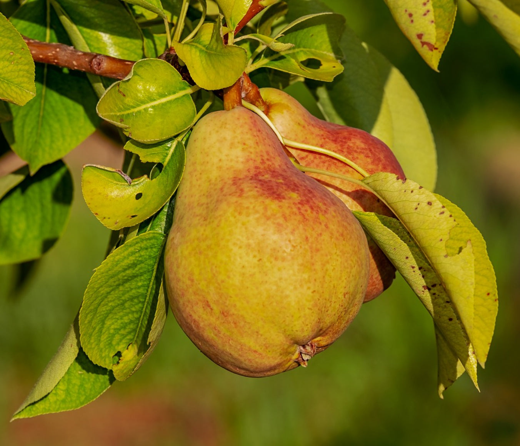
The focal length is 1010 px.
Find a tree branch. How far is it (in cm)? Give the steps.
Pixel: (78, 59)
Edge pixels: (23, 39), (129, 71)
Span in the image = sqrt((129 - 23)**2 + (71 - 39)**2) = 111 px
Physical span ~ 4.3 cm
Distance from the camera = focal length * physical span / span in the image = 1010 * 4.3 / 111 = 39.1 cm
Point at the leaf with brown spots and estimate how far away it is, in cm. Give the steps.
Pixel: (438, 265)
Edge pixels: (390, 174), (487, 355)
Span in the image = sqrt((487 - 390)**2 + (355 - 174)**2) = 205 px
Physical span ~ 7.2 cm
Distance from the camera = focal length * physical span / span in the image = 1010 * 7.2 / 205 = 35.5 cm
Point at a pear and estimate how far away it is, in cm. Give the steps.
Pixel: (260, 252)
Edge pixels: (222, 110), (291, 366)
Span in the image = sqrt((291 - 222)**2 + (366 - 110)**2) = 265 px
Physical span ~ 9.0 cm
Distance from the camera = focal length * physical span / span in the image = 1010 * 9.0 / 265 = 34.3 cm
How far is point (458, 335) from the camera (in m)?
0.355
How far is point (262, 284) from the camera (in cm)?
33.3
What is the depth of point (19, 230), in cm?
49.8
